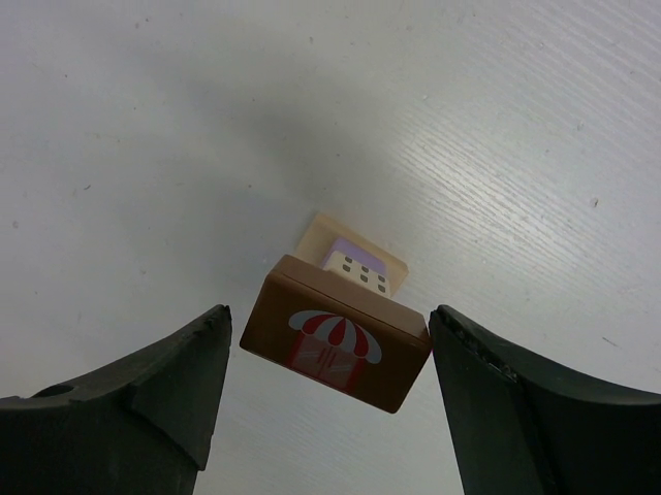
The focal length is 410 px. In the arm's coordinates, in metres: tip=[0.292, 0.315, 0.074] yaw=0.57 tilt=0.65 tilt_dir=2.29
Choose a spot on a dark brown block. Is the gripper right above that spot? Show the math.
Dark brown block: at (320, 325)
Spot straight below the gripper: (330, 314)
Offset right in the picture: about -0.001 m
Offset up in the picture: about 0.002 m
Picture right, in the arm's axes = (cos(yaw), sin(yaw)) = (cos(0.57), sin(0.57)) = (0.842, 0.540)
Picture up, in the arm's axes = (-sin(yaw), cos(yaw)) = (-0.540, 0.842)
Move = offset right * picture right + offset up * picture up = -0.001 * (0.842, 0.540) + 0.002 * (-0.540, 0.842) = (-0.002, 0.001) m
New position = tip + move = (0.292, 0.315) + (-0.002, 0.001) = (0.290, 0.316) m
Length of the move = sqrt((-0.002)^2 + 0.001^2) = 0.002 m
Lined up (within 0.02 m)? 0.002 < 0.02, so yes
